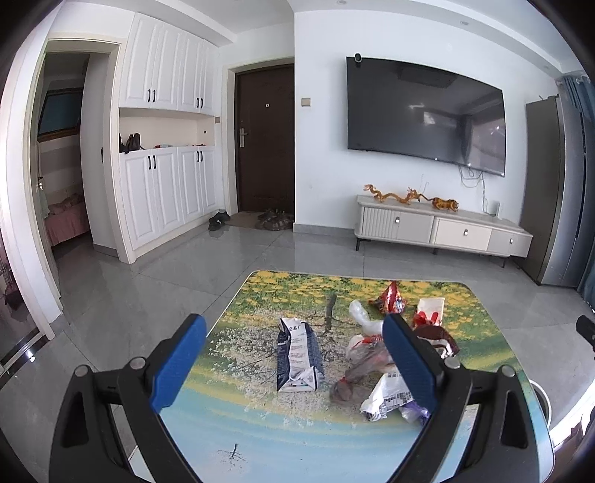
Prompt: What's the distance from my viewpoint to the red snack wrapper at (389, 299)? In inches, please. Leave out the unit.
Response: 15.5

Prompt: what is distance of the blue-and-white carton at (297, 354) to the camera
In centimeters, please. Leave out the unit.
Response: 32.5

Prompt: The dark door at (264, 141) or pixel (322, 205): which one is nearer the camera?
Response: pixel (322, 205)

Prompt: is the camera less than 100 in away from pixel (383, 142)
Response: Yes.

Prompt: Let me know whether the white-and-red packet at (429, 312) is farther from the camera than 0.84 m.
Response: No.

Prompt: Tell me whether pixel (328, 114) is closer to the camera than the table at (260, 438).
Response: No.

